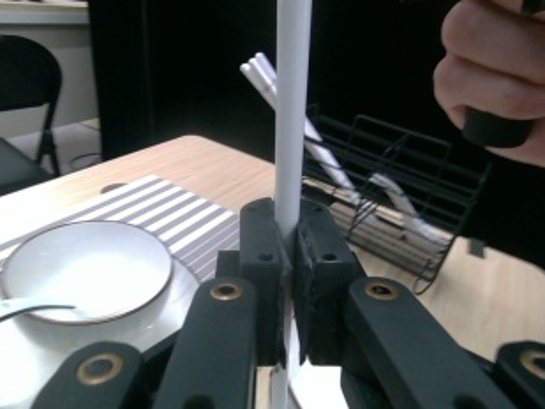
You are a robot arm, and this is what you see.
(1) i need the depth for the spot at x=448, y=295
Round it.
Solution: Approx. 44 centimeters.
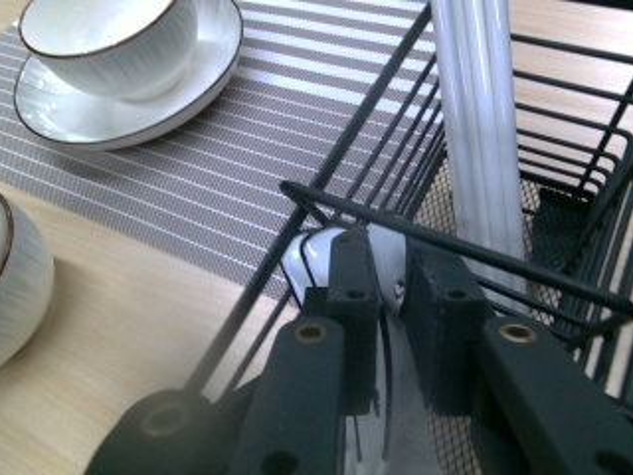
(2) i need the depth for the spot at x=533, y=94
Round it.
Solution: Approx. 28 centimeters.
